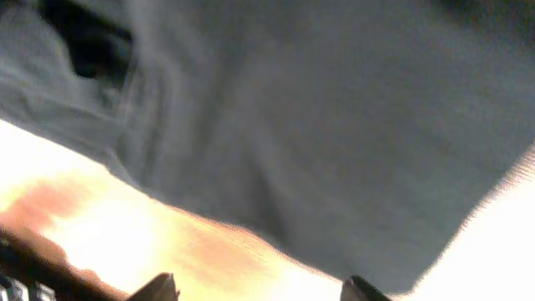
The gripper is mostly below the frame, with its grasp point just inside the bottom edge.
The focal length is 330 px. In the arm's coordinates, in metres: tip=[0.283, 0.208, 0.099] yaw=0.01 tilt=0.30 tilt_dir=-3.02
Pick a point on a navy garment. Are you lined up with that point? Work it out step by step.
Navy garment: at (322, 116)
Where the gripper would land: (310, 162)
Gap right in the picture: about 0.004 m
Gap up in the picture: about 0.026 m
Picture right, in the arm's axes = (cos(yaw), sin(yaw)) = (cos(0.01), sin(0.01)) = (1.000, 0.010)
Picture up, in the arm's axes = (-sin(yaw), cos(yaw)) = (-0.010, 1.000)
Move = gap right * picture right + gap up * picture up = 0.004 * (1.000, 0.010) + 0.026 * (-0.010, 1.000) = (0.004, 0.026) m
Target = tip + move = (0.283, 0.208) + (0.004, 0.026) = (0.287, 0.234) m
Length of the move = sqrt(0.004^2 + 0.026^2) = 0.026 m
Lined up (within 0.02 m)? 0.026 >= 0.02, so no
